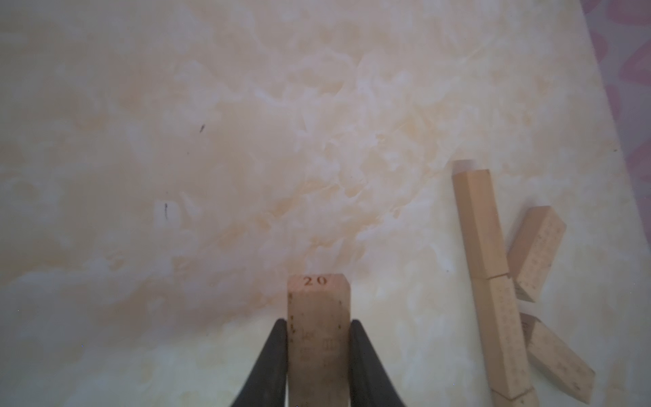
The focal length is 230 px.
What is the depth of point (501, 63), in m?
0.22
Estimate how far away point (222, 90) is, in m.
0.14
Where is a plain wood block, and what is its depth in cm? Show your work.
Position in the image: (536, 242)
Edge pixels: (516, 293), (551, 207)
Size in pixels = √((551 − 516)² + (293 − 207)²) = 93 px
True size ≈ 7.8 cm
Distance from the camera = focal length × true size / size in pixels = 230 × 7.8 / 93 = 19.3 cm
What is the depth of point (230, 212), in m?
0.13
